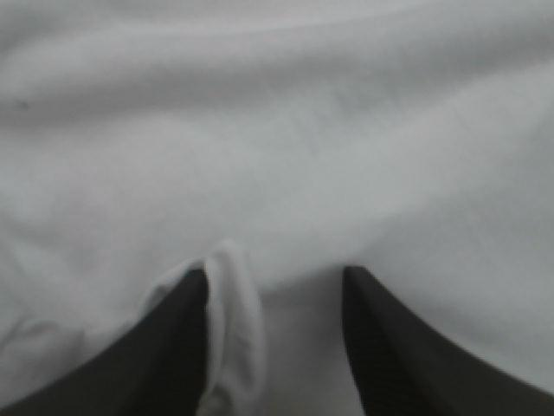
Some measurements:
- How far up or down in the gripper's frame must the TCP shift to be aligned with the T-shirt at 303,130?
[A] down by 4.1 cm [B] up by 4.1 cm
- B
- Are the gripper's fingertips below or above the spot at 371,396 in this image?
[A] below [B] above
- B
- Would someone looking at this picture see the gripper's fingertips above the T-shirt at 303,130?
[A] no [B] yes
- A
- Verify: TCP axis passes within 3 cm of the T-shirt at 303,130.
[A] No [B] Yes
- A
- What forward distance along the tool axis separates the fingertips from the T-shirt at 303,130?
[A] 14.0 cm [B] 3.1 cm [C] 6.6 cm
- B
